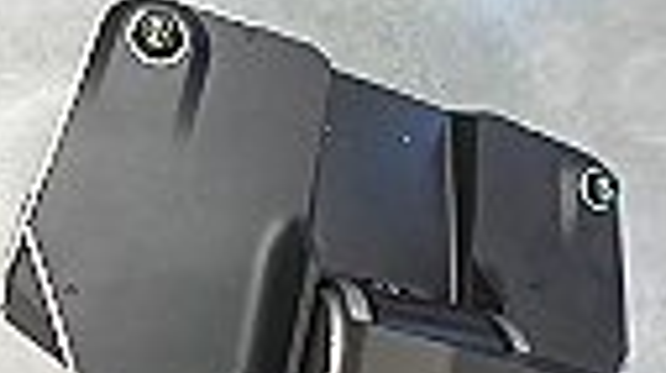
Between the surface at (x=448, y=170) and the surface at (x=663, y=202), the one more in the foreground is the surface at (x=448, y=170).
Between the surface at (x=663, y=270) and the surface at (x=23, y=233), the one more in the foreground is the surface at (x=23, y=233).
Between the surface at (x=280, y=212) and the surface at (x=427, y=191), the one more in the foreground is the surface at (x=280, y=212).
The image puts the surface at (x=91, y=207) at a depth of 375 mm.
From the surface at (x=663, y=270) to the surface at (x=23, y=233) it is 1230 mm.
